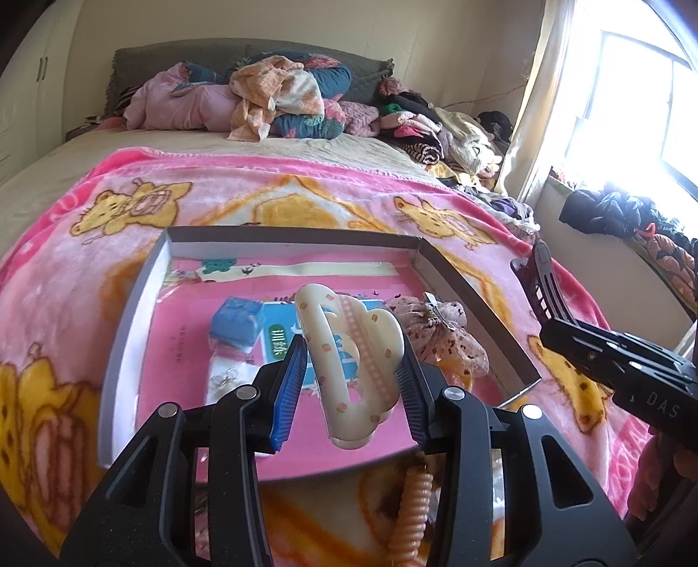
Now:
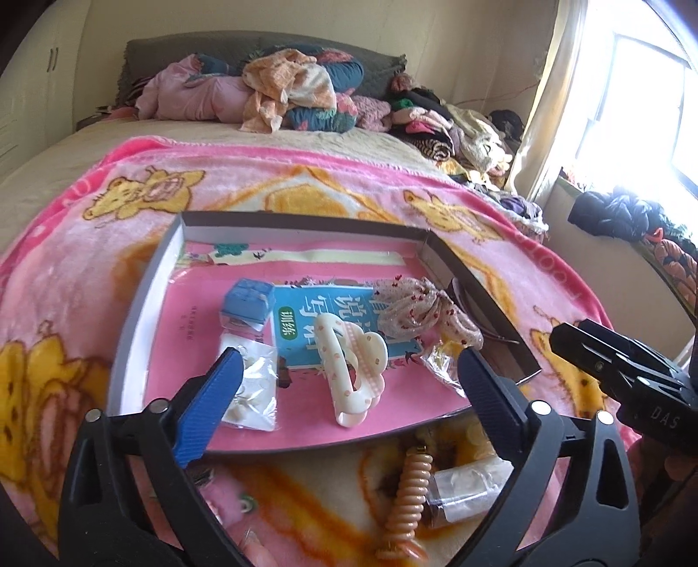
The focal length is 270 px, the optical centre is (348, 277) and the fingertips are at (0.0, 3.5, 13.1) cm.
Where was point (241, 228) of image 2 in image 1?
[228, 243]
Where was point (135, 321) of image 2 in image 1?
[123, 343]
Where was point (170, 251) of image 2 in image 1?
[157, 268]
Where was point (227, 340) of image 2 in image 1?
[216, 363]
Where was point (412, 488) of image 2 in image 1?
[413, 508]
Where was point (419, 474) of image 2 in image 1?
[420, 493]
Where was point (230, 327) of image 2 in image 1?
[218, 350]
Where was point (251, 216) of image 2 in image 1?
[237, 230]
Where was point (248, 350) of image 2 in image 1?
[238, 373]
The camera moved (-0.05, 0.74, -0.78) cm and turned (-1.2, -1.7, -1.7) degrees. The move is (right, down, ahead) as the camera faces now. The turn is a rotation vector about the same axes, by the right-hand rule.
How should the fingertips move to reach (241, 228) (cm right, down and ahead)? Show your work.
In image 1: (228, 243)
Lens distortion: small
Corrected for the turn = (228, 243) rotated by (1.2, 1.7, 1.7) degrees = (238, 234)
Disparity in y = 234 − 228 = 6 px, too small to triangulate
Estimated depth ≈ 26.5 cm
Right of the camera ≈ -11.2 cm
Down from the camera ≈ -5.2 cm
Offset = (right, down, depth) − fingertips = (-11.2, -5.2, 26.5) − (0.0, 3.5, 13.1) = (-11.2, -8.7, 13.4) cm
Between the fingers? no
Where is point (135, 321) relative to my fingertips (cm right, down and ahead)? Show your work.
In image 1: (123, 343)
Lens distortion: too large to triangulate
Estimated depth ≈ 13.2 cm
Right of the camera ≈ -13.7 cm
Down from the camera ≈ 2.9 cm
Offset = (right, down, depth) − fingertips = (-13.7, 2.9, 13.2) − (0.0, 3.5, 13.1) = (-13.7, -0.6, 0.1) cm
Between the fingers? no
